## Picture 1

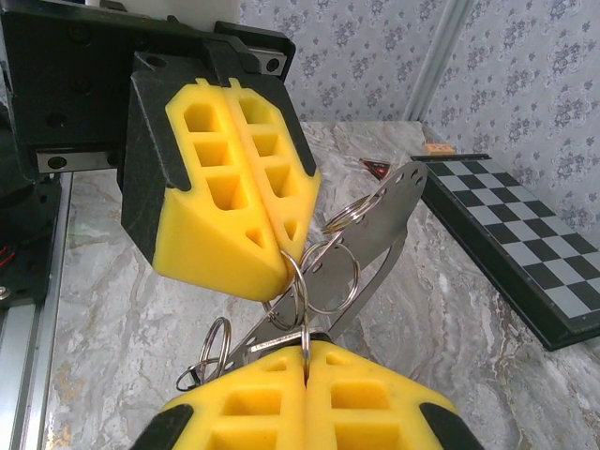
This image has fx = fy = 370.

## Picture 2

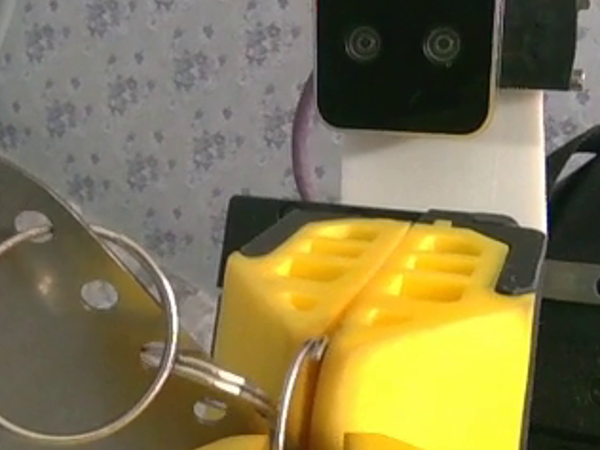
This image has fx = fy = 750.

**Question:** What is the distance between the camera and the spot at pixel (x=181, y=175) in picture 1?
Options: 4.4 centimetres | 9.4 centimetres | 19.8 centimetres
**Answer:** 9.4 centimetres

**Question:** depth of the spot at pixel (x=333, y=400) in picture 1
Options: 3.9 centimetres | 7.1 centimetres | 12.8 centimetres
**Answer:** 7.1 centimetres

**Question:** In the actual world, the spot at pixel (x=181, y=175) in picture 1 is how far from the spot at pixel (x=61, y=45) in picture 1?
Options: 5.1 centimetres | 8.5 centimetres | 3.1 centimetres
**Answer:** 5.1 centimetres

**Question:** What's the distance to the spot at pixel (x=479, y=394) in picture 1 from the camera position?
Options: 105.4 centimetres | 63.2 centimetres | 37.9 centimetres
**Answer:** 37.9 centimetres

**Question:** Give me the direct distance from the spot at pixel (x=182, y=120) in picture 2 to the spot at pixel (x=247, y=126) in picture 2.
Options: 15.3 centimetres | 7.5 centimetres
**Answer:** 7.5 centimetres

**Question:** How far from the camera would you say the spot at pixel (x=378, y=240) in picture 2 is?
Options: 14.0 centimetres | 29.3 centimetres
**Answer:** 14.0 centimetres

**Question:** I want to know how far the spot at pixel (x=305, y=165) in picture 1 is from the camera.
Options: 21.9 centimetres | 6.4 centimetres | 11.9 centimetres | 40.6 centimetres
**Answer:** 11.9 centimetres

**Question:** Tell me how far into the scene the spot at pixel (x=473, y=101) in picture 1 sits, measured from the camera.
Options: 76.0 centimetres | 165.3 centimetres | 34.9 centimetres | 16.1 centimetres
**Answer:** 76.0 centimetres

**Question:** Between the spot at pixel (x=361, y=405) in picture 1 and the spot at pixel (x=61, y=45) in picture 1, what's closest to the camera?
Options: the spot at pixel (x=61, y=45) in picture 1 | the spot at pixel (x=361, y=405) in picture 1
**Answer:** the spot at pixel (x=361, y=405) in picture 1

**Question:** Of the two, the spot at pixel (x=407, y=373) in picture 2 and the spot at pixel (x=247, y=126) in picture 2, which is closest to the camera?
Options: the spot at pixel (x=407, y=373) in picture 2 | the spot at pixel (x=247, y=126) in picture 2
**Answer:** the spot at pixel (x=407, y=373) in picture 2

